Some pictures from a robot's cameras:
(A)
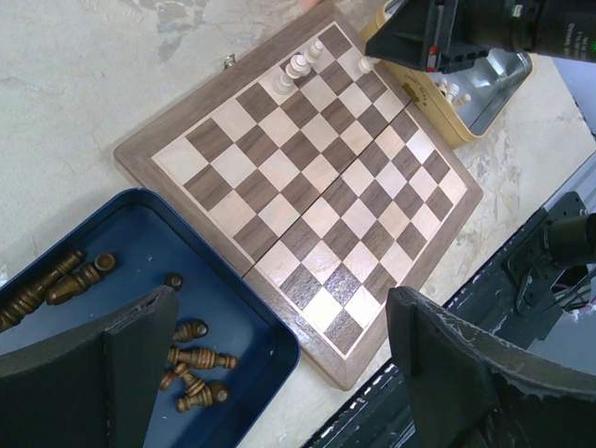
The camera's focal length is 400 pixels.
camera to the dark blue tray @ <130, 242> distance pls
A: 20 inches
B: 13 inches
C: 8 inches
B
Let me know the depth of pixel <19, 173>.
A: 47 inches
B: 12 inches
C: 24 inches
B
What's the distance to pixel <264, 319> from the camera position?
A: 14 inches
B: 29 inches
A
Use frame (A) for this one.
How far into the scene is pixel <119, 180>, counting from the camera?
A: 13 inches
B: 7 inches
A
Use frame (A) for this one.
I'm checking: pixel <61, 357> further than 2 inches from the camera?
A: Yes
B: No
A
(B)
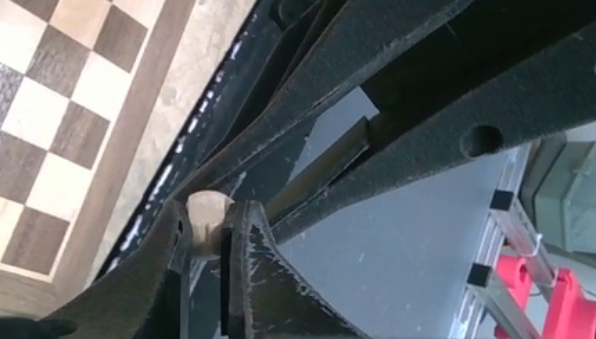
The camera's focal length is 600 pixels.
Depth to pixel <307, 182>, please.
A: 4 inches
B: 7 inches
B
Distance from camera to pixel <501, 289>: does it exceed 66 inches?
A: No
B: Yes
A
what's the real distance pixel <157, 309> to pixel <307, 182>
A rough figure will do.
4 inches
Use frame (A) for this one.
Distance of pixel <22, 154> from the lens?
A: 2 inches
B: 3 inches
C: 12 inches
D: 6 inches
C
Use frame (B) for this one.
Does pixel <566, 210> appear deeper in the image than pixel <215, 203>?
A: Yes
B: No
A
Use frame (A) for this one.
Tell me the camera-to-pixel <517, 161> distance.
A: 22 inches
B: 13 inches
A
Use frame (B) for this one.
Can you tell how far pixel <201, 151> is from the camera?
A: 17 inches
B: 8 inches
A
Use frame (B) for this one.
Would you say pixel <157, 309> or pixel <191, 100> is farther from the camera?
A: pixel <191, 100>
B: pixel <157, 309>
A
